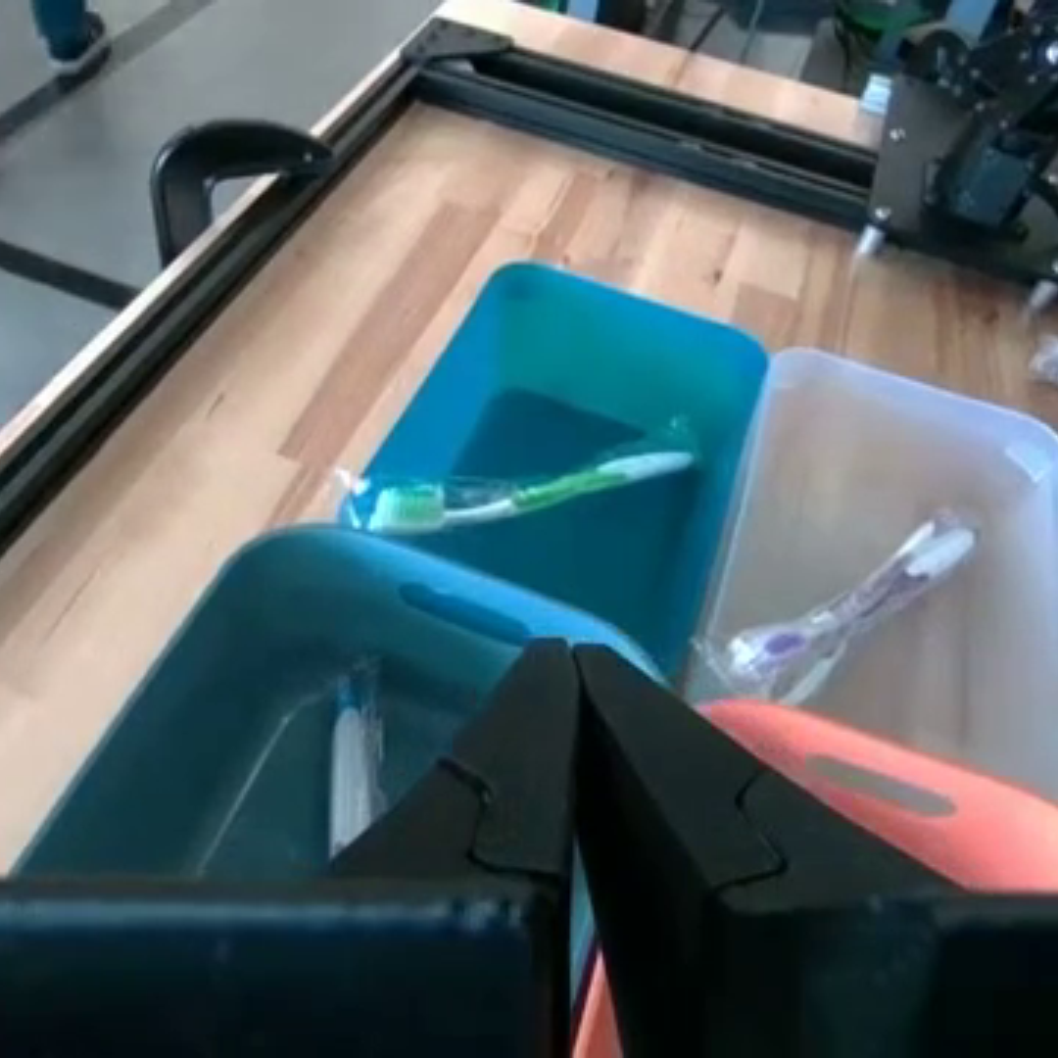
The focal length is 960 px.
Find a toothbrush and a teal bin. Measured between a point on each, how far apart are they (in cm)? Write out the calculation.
Toothbrush: pixel (412, 509), depth ≈ 33.6 cm
Teal bin: pixel (192, 803), depth ≈ 30.8 cm
Offset in the image plane ≈ 11.8 cm
Depth offset = 33.6 - 30.8 = 2.8 cm
Total distance = sqrt(offset in the image plane^2 + depth offset^2) = sqrt(11.8^2 + 2.8^2) = 12.1 cm
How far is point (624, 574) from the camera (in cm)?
40.5
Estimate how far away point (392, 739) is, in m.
0.338
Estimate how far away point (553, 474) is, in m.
0.397
